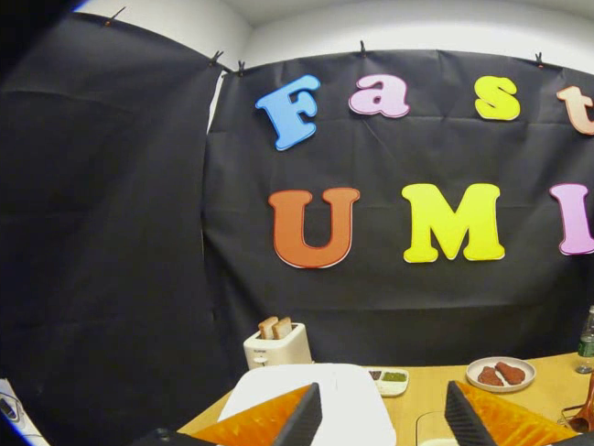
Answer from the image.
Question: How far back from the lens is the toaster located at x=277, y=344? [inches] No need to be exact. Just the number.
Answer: 25

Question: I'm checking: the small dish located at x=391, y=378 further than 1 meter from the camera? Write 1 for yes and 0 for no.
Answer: 0

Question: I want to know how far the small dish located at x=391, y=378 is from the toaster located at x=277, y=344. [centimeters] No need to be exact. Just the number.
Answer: 30

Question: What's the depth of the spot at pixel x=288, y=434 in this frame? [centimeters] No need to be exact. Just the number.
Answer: 8

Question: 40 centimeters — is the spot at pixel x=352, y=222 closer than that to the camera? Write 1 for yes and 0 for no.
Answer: 0

